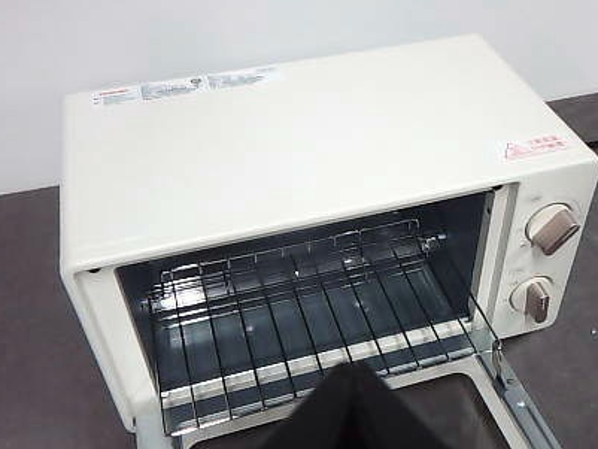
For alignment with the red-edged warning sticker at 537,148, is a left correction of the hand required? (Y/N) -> N
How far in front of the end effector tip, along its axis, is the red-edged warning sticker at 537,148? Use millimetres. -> Approx. 359 millimetres.
